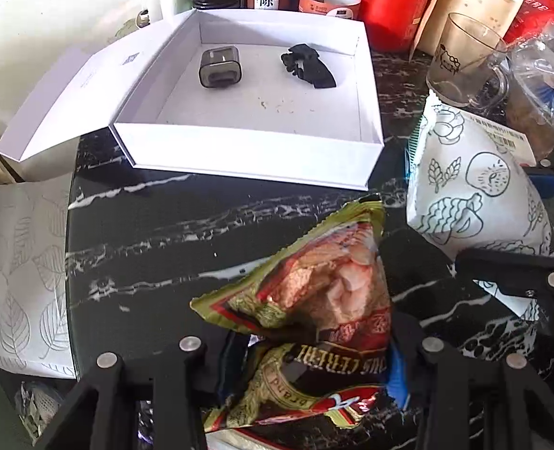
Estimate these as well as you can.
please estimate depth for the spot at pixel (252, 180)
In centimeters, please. 25.9 cm or so.
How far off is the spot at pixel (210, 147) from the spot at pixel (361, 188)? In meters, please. Roughly 0.137 m.
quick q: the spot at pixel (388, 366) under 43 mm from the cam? no
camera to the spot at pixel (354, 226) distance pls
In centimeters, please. It's about 9.7 cm away.
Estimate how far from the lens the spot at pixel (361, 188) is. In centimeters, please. It's roughly 25.5 cm from the lens.
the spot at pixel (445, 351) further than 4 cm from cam yes
